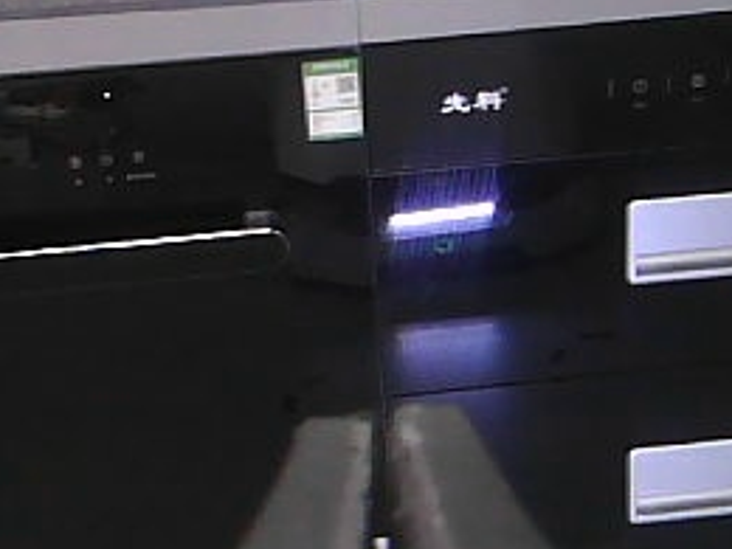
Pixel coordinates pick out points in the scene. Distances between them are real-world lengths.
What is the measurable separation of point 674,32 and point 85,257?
497 mm

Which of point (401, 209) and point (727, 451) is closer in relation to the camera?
point (401, 209)

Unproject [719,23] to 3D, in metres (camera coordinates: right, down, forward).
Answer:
(0.279, -0.198, 1.089)

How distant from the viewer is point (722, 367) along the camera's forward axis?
1.232m

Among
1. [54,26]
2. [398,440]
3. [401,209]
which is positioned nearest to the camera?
[398,440]

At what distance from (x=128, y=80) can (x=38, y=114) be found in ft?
0.242

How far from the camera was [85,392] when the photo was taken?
1.156m

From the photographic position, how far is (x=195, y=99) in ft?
3.513

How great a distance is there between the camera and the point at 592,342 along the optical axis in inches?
47.46

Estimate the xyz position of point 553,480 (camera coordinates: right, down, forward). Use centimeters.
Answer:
(16.6, 18.2, 125.9)

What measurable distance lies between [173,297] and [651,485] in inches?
18.56

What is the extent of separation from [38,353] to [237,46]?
30.2cm

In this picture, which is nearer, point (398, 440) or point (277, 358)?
point (398, 440)

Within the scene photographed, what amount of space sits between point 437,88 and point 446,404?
0.266 meters

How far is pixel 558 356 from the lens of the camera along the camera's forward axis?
3.962ft

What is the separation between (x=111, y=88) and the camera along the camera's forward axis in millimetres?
1061

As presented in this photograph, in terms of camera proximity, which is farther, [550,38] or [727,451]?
[727,451]

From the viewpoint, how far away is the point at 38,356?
1.137 metres

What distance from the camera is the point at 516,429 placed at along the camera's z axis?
1234mm

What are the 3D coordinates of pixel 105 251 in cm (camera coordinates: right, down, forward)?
(-20.4, -1.8, 109.4)

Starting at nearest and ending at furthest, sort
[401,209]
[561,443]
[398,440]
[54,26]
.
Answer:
[398,440], [54,26], [401,209], [561,443]

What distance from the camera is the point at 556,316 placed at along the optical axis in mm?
1189

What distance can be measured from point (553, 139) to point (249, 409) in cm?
34.0
